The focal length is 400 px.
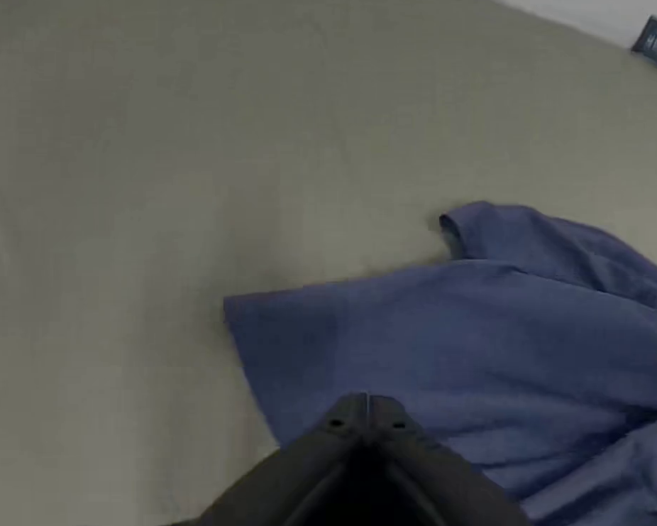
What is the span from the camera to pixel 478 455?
207 millimetres

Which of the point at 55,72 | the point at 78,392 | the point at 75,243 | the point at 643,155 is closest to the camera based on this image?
the point at 78,392

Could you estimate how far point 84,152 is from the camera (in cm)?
31.2

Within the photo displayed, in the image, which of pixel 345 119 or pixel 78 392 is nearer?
pixel 78 392

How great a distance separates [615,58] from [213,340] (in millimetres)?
1004

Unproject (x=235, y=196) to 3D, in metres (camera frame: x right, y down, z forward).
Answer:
(-0.074, -0.052, 0.310)

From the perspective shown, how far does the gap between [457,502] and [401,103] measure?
412 millimetres

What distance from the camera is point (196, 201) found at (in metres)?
0.30

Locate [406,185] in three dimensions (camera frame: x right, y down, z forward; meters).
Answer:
(0.068, -0.067, 0.342)

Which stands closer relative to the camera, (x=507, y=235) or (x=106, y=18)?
(x=507, y=235)

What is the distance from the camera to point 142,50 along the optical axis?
0.41 m

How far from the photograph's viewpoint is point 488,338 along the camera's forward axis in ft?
0.79

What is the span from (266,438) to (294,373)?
0.04m

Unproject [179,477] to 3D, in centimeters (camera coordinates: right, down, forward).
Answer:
(-8.7, 12.3, 20.2)

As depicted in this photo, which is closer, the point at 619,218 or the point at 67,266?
the point at 67,266

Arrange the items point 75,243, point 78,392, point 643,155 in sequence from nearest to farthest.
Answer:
point 78,392
point 75,243
point 643,155

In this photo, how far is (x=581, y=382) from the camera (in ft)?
0.76

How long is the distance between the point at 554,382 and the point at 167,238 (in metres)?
0.29

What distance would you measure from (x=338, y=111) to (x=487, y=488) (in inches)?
14.76

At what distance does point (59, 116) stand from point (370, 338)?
0.36 metres

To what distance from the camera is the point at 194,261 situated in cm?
27.5

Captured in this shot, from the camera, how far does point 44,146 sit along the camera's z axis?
0.31m

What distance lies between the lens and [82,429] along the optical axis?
8.08 inches
